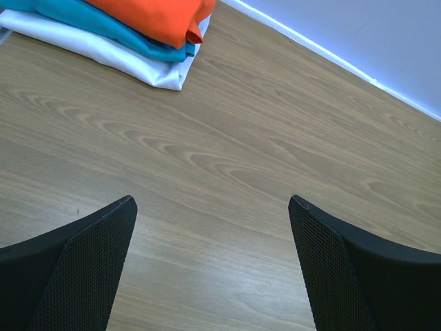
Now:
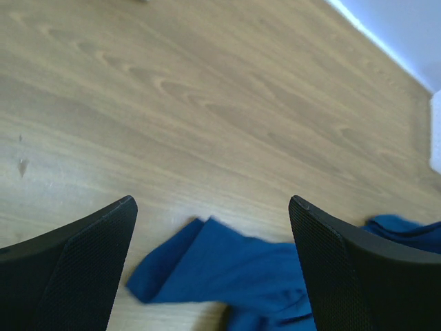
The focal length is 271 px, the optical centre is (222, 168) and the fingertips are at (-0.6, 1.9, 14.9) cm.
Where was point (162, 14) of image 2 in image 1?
[192, 100]
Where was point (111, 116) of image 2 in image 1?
[149, 188]
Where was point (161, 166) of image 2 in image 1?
[191, 230]
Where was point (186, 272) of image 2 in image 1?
out of view
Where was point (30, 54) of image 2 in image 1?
[89, 144]
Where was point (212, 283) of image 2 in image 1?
out of view
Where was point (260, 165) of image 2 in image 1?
[285, 224]
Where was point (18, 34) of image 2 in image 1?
[81, 130]
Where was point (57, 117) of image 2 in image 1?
[106, 193]
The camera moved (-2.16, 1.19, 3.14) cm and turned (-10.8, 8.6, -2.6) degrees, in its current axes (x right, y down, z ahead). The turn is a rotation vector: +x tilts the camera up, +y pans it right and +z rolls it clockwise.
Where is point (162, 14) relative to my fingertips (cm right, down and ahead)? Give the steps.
In image 1: (192, 100)
Lens distortion: small
With the camera's turn undone = (192, 100) rotated by (10.8, -8.6, 2.6) degrees = (151, 37)
Disparity in y = 37 - 14 = 23 px
Pixels from centre = 37 - 168 = -131 px
Depth = (focal length * move down - pixels from centre * move ahead) / disparity = (271 * 1.19 - (-131) * 3.14) / 23 = (322.49 - (-411.34)) / 23 = 733.83 / 23 = 31.9 cm
Right of the camera: about -7.1 cm
Down from the camera: about -18.3 cm
From the fingertips = (right, down, depth) - fingertips = (-7.1, -18.3, 31.9) - (-0.6, 1.9, 14.9) = (-6.5, -20.2, 17.0) cm
Between the fingers? no
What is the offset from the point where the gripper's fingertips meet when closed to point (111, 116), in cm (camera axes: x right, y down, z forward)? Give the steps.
In image 1: (149, 188)
Lens distortion: small
With the camera's turn undone = (149, 188) rotated by (10.8, -8.6, 2.6) degrees = (103, 132)
Disparity in y = 132 - 116 = 16 px
Pixels from centre = 132 - 168 = -36 px
Depth = (focal length * move down - pixels from centre * move ahead) / disparity = (271 * 1.19 - (-36) * 3.14) / 16 = (322.49 - (-113.04)) / 16 = 435.53 / 16 = 27.2 cm
Right of the camera = (x - centre x) * depth / focal length = (111 - 222) * 27.2 / 271 = -11.1 cm
Down from the camera = (y - centre y) * depth / focal length = (116 - 168) * 27.2 / 271 = -5.2 cm
From the fingertips = (right, down, depth) - fingertips = (-11.1, -5.2, 27.2) - (-0.6, 1.9, 14.9) = (-10.5, -7.1, 12.3) cm
Between the fingers? no
